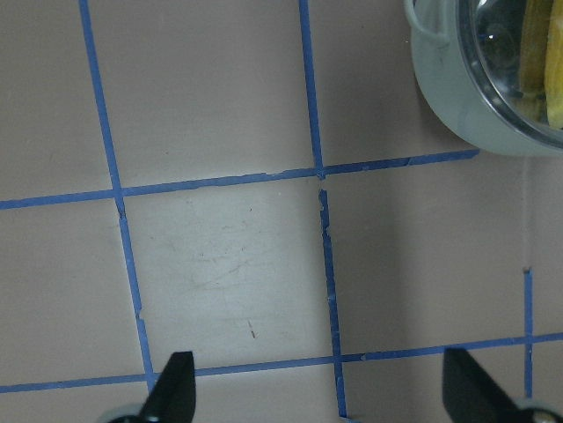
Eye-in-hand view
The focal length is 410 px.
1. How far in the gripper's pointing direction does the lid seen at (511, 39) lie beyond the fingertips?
26.4 cm
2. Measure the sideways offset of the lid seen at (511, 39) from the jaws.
Right: 21.4 cm
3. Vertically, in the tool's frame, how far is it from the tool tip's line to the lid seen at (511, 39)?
Up: 20.3 cm
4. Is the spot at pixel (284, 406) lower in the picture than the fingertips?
Yes
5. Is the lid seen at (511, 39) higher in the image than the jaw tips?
Yes
